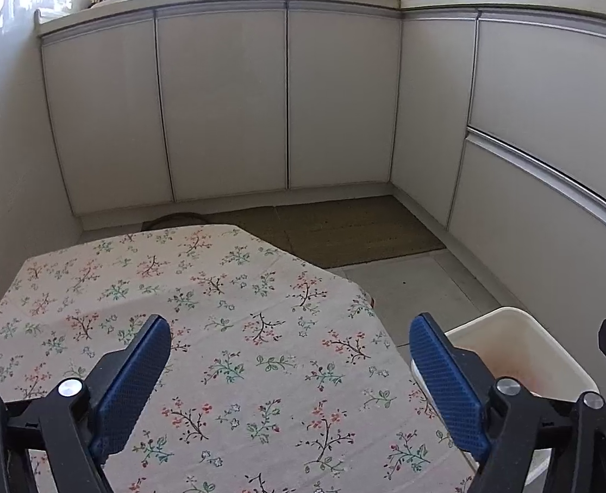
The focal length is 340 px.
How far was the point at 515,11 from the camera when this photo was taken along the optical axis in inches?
19.33

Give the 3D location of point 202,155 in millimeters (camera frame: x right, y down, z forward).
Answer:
(-326, -294, 1028)

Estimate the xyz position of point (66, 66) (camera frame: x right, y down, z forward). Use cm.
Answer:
(-73.3, -55.0, 73.1)

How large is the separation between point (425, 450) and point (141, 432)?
283mm

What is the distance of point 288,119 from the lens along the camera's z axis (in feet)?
3.408

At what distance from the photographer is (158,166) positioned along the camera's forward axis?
39.70 inches

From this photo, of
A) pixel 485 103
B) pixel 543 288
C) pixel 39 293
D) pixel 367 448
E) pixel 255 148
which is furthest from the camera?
pixel 255 148

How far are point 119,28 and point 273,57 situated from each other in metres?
0.497

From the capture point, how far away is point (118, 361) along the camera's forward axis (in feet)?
0.267

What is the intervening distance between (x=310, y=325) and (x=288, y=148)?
31.72 inches

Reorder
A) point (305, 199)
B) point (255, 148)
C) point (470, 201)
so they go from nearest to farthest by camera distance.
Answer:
point (470, 201) → point (255, 148) → point (305, 199)

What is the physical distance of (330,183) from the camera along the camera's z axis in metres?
1.211

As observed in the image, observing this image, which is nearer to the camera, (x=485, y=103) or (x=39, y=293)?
(x=39, y=293)

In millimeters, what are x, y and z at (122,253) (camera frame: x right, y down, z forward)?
(-308, 15, 514)

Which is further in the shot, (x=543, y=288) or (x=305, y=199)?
(x=305, y=199)

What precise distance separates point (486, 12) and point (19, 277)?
1.169 metres

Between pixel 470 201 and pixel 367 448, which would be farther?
pixel 470 201

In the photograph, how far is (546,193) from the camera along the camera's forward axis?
56.2 cm

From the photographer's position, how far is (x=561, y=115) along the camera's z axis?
1.564 ft

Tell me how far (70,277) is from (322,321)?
412mm

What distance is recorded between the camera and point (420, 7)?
79.1 centimetres

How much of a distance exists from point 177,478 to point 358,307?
1.010 feet

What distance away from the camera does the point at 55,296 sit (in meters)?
0.420
